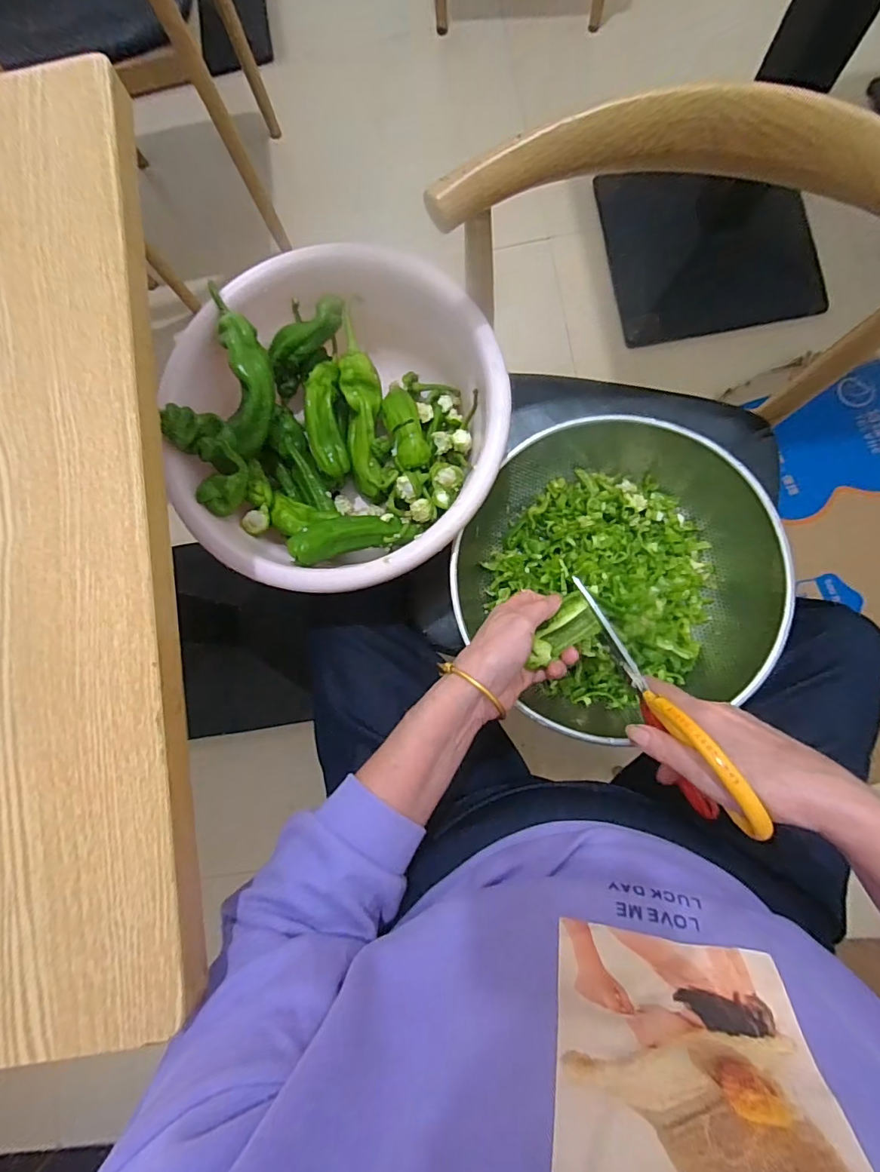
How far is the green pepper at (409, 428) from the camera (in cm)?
52.8
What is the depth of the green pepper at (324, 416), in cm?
53.7
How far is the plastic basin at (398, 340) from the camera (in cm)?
52.6
